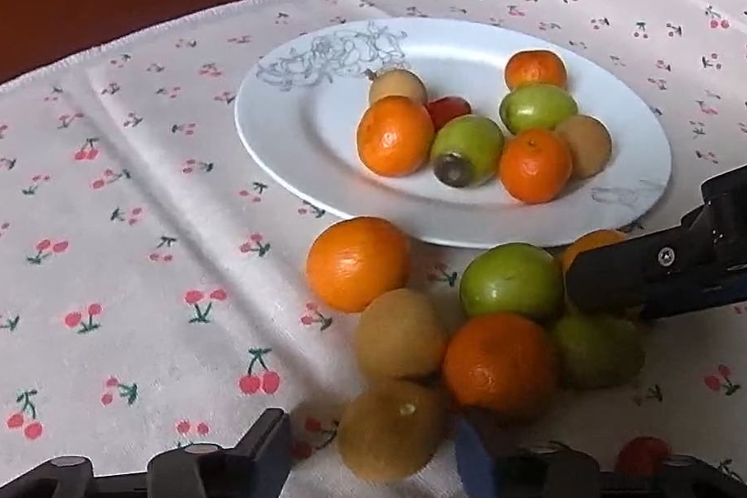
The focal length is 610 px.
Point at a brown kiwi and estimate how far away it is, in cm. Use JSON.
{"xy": [390, 431], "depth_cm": 14.7}
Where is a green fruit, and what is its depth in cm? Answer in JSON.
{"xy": [511, 280], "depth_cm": 18.2}
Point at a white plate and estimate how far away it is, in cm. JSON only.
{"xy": [296, 135], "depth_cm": 25.6}
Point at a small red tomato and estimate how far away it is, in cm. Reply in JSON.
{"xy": [641, 455], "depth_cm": 15.4}
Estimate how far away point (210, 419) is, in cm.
16.9
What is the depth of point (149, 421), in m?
0.17
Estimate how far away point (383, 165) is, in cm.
23.2
